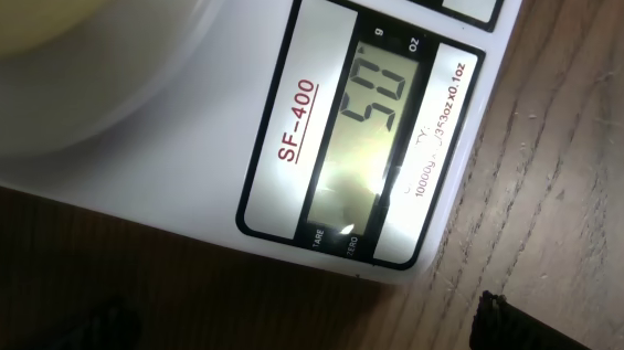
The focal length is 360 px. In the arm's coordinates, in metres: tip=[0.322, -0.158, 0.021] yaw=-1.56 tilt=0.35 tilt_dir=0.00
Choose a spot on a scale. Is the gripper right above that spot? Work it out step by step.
Scale: pixel (286, 148)
Where the gripper would land: (305, 279)
Error right in the image: about -0.006 m
Error up in the image: about 0.045 m
Image right, in the arm's axes = (cos(yaw), sin(yaw)) = (cos(-1.56), sin(-1.56)) = (0.011, -1.000)
Image up, in the arm's axes = (-sin(yaw), cos(yaw)) = (1.000, 0.011)
Move = error right * image right + error up * image up = -0.006 * (0.011, -1.000) + 0.045 * (1.000, 0.011) = (0.045, 0.006) m
Target = tip + move = (0.322, -0.158) + (0.045, 0.006) = (0.367, -0.152) m
Distance to move = sqrt(0.045^2 + 0.006^2) = 0.045 m
Lined up (within 0.02 m)? 0.045 >= 0.02, so no
